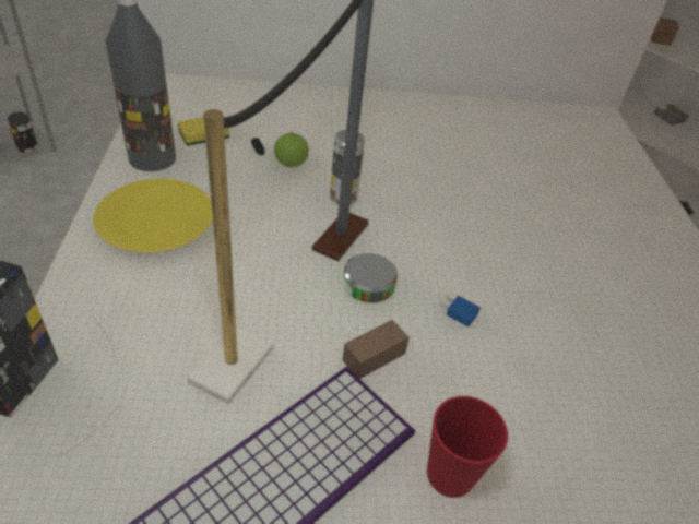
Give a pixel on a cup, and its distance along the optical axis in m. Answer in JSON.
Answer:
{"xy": [466, 439], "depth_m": 0.726}

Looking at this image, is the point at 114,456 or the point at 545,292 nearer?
the point at 114,456

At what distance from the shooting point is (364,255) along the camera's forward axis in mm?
953

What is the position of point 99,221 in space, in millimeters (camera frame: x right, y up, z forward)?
(-411, 68, 985)

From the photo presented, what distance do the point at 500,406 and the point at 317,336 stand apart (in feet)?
0.897

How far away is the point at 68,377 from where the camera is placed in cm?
78.4

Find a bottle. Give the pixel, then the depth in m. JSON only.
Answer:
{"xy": [141, 88], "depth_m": 1.005}

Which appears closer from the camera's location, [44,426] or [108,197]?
[44,426]

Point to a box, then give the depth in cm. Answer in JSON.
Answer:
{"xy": [375, 348], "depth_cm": 81.4}

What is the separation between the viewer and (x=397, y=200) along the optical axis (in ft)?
3.688

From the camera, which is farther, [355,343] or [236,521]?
[355,343]

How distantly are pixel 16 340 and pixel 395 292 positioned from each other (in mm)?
529

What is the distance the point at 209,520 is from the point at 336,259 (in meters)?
0.458

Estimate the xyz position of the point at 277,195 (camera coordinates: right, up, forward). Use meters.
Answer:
(-0.132, 0.122, 1.101)

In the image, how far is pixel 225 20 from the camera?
1314mm

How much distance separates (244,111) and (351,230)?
0.453 m

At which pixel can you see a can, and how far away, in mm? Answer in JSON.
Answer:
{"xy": [369, 277], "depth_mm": 918}

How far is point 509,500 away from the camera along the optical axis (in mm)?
716

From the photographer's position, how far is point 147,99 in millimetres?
1022

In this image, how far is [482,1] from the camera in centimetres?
129.7

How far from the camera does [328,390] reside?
0.786 m
